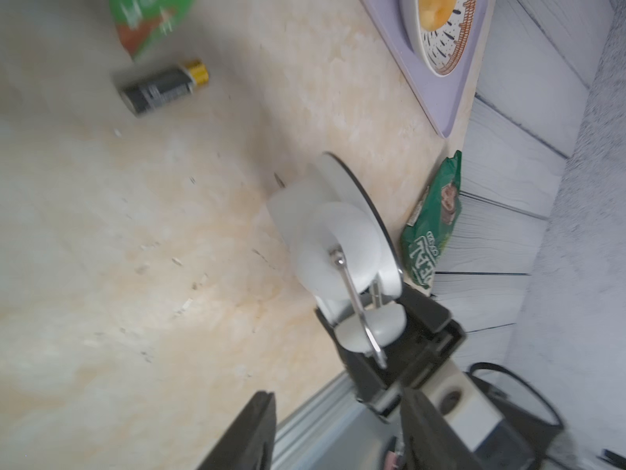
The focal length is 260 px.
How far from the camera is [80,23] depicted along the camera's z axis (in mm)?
137

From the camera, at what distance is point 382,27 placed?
28.4cm

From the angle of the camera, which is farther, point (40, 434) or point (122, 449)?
point (122, 449)

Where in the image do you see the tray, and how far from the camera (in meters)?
(438,102), 0.437 meters

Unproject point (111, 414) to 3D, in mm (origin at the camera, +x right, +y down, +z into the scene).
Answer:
(-137, 116, 184)

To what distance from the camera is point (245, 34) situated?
0.637 ft

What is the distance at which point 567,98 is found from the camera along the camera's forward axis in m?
0.527

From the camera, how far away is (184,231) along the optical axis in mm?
194

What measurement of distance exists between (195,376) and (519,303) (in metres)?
0.750

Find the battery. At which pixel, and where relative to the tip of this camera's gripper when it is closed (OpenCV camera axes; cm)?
(162, 87), offset (-9.0, -13.1, 6.5)

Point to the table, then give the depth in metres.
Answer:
(89, 264), 0.159 metres

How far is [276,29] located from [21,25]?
143mm

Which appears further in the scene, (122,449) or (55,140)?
(122,449)

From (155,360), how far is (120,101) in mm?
161

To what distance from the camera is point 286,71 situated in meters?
0.225

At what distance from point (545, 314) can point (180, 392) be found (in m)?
0.778

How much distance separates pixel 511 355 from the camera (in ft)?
2.137

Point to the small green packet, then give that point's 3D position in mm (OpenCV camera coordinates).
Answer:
(145,24), at (-73, -86, 125)

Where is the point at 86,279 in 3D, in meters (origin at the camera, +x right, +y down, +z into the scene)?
(-0.130, 0.024, 0.160)

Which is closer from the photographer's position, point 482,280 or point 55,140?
point 55,140

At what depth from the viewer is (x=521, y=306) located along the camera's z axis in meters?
0.630
